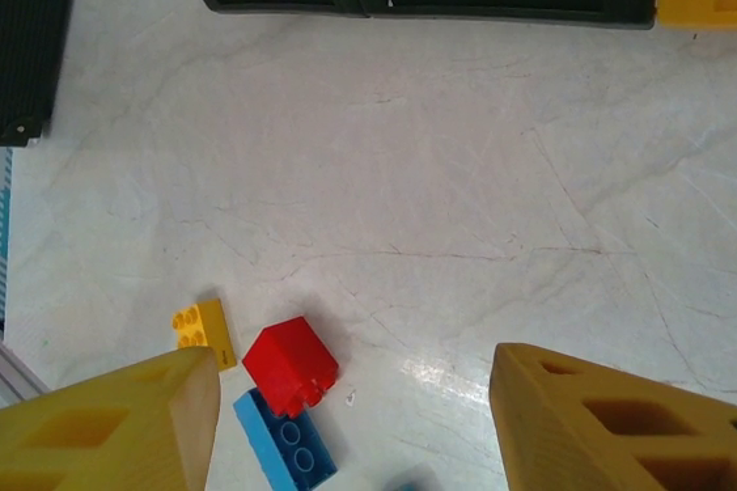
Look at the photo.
(1) If this photo were printed and then turned round through a half circle, which side would the yellow lego at x=200, y=322 be on, left or right?
Solution: Right.
(2) Which side of the photo, top or bottom, should a crop start from so that the yellow lego at x=200, y=322 disappears before the small blue brick at x=293, y=458?
Solution: Top.
